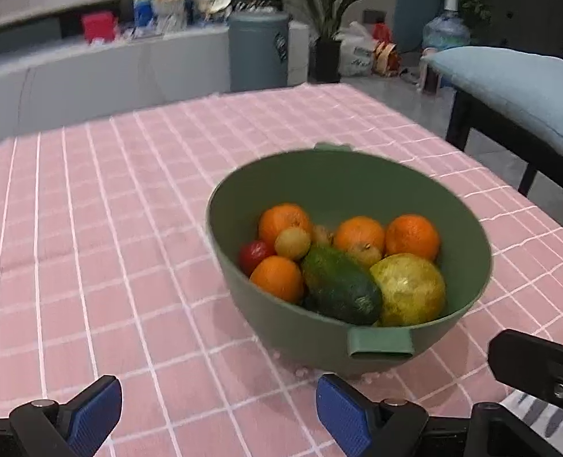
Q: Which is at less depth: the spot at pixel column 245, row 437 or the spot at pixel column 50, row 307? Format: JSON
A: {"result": "spot at pixel column 245, row 437"}
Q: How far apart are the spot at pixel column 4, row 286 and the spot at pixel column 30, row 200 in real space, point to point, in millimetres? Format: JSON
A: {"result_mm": 145}
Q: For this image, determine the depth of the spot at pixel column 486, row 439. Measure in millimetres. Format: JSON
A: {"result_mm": 75}
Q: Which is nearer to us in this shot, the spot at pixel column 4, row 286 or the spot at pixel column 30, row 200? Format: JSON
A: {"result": "spot at pixel column 4, row 286"}
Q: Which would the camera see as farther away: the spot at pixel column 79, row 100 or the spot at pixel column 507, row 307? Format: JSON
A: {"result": "spot at pixel column 79, row 100"}
